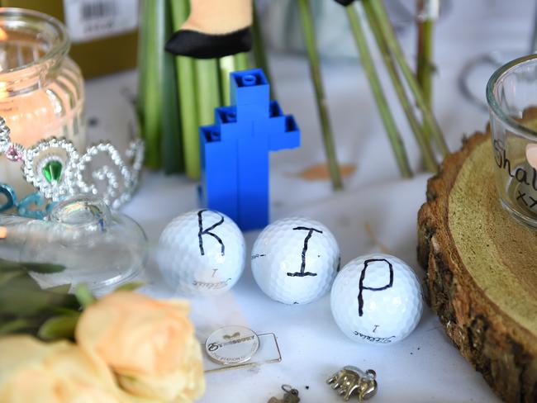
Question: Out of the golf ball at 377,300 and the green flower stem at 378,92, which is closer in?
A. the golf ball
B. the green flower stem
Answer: A

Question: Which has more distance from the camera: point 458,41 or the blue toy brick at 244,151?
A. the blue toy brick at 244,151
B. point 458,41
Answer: B

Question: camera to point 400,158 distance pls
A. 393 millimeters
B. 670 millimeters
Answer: B

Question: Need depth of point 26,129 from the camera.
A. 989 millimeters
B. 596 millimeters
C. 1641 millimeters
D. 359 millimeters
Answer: B

